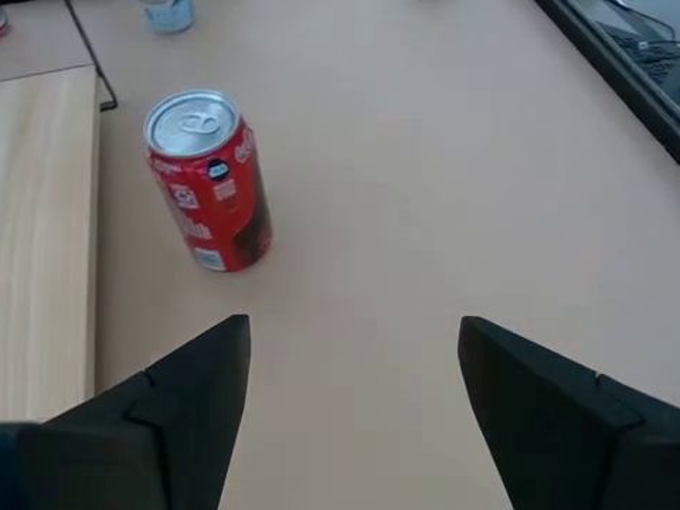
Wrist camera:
The surface at x=206, y=217 lies at roughly 27.3 cm from the camera.
The red can located at x=210, y=182 sits 25.0 cm from the camera.
The estimated depth of the surface at x=325, y=318 from the camera is 31.6 cm.
